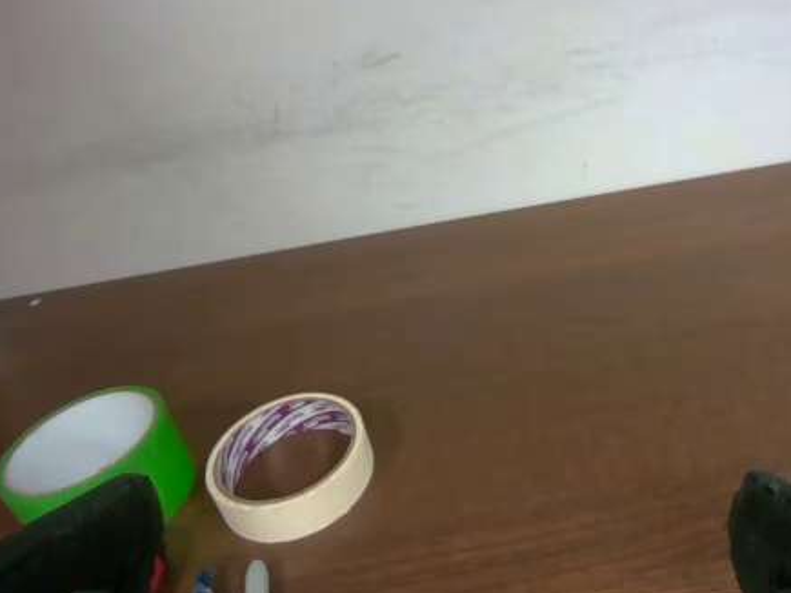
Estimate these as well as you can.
In this photo, which way should my eyes move to go from the green tape roll at (108, 437) to the whitish tape roll at (270, 521), left or right?
=> right
If a plate must go to the left of both the green tape roll at (108, 437) and the whitish tape roll at (270, 521) in the image, which one must it go beside, the green tape roll at (108, 437) or the whitish tape roll at (270, 521)?
=> the green tape roll
